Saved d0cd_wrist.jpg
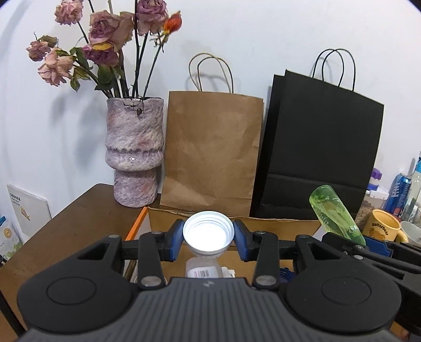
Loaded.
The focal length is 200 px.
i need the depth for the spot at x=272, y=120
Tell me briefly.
0.361 metres.
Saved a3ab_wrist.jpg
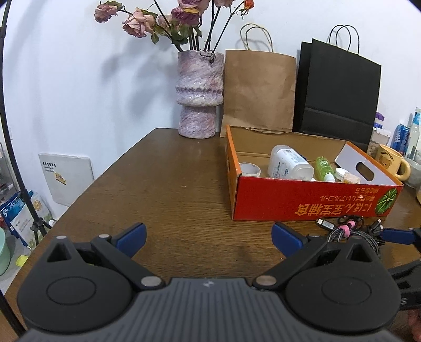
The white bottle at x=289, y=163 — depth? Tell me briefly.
The white bottle at x=289, y=163 sits about 0.287 metres away.
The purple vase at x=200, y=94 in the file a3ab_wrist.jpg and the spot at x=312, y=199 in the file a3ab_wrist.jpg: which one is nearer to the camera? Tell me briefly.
Looks like the spot at x=312, y=199 in the file a3ab_wrist.jpg.
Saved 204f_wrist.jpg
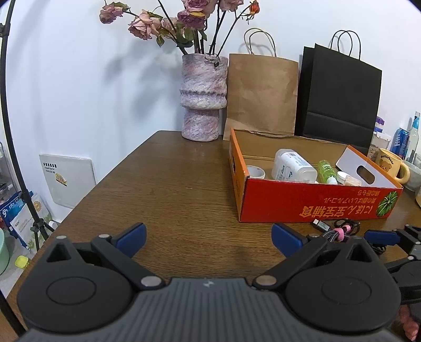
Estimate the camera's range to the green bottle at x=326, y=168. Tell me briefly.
Roughly 0.374 metres from the viewpoint.
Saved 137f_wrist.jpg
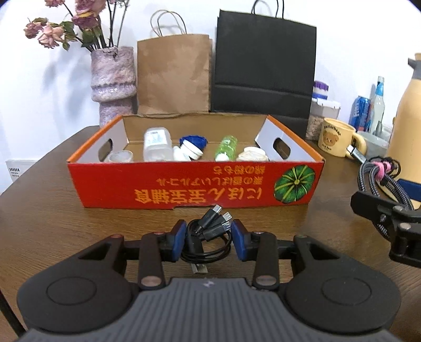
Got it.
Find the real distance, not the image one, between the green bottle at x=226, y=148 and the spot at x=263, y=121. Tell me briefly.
roughly 0.140 metres
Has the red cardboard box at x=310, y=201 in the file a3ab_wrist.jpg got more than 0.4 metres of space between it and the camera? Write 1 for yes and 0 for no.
0
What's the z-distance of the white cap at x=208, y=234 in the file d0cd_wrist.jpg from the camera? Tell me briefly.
Around 0.134 metres.
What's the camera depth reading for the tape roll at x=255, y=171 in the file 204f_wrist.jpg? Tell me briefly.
0.354 metres.
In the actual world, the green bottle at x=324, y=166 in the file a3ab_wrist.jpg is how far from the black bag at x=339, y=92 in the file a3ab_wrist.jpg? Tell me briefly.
They're about 0.241 metres apart.
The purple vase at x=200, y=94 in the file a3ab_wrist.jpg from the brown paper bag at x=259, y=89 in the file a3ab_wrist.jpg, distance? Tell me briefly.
Best guess: 0.166 metres.
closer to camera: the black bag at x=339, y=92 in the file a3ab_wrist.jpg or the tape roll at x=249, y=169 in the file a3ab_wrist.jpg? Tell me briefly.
Closer: the tape roll
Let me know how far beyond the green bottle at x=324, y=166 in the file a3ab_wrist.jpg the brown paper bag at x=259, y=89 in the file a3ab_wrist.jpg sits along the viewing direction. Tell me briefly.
Roughly 0.124 metres.
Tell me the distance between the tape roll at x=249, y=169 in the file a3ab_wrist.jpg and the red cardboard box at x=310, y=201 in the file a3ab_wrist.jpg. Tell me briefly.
Best guess: 0.137 metres.
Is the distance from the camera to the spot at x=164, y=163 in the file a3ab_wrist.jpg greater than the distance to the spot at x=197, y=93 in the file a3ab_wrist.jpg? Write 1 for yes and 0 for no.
0
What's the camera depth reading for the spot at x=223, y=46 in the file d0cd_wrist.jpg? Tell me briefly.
Its depth is about 0.380 metres.
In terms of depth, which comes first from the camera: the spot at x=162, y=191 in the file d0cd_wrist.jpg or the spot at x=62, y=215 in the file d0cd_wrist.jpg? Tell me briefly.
the spot at x=62, y=215 in the file d0cd_wrist.jpg
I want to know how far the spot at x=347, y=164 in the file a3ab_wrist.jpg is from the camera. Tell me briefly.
About 0.402 metres from the camera.
